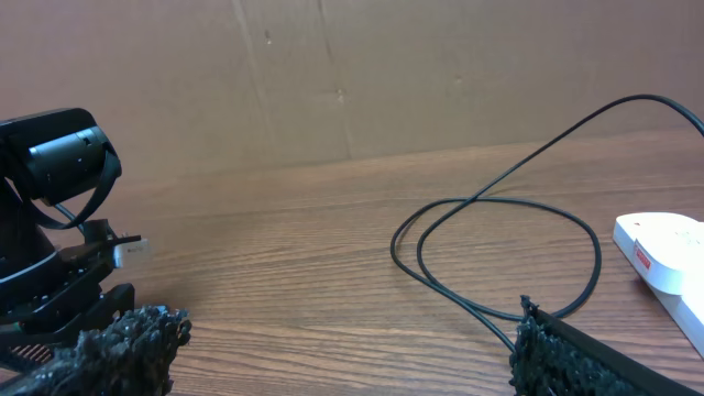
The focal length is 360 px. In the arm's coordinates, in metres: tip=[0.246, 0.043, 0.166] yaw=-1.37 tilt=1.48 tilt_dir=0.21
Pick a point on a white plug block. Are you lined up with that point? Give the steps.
White plug block: pixel (658, 238)
Where the gripper would land if lowered straight down: below the image
Gap right in the image ≈ 0.224 m
Gap up in the image ≈ 0.163 m
Image right, in the arm's axes = (cos(yaw), sin(yaw)) = (cos(-1.37), sin(-1.37)) = (0.199, -0.980)
Image up, in the arm's axes = (-sin(yaw), cos(yaw)) = (0.980, 0.199)
Move = gap right × image right + gap up × image up = 0.224 × (0.199, -0.980) + 0.163 × (0.980, 0.199) = (0.204, -0.187) m
New position = tip + move = (0.246, 0.043) + (0.204, -0.187) = (0.450, -0.144) m
Length of the move = √(0.204² + (-0.187)²) = 0.277 m
Lined up (within 0.02 m)? 0.277 ≥ 0.02, so no
